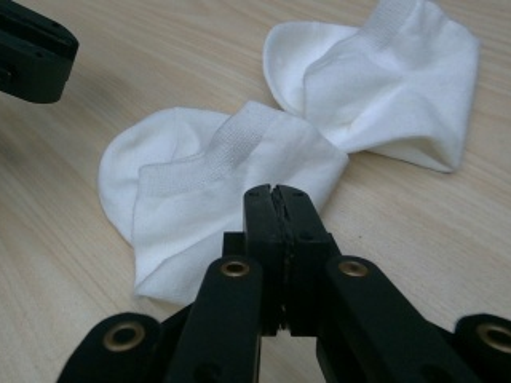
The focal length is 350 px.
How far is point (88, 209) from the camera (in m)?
0.163
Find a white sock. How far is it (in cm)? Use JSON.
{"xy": [377, 82], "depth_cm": 15.8}
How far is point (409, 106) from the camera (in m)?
0.151
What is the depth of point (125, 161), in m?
0.171
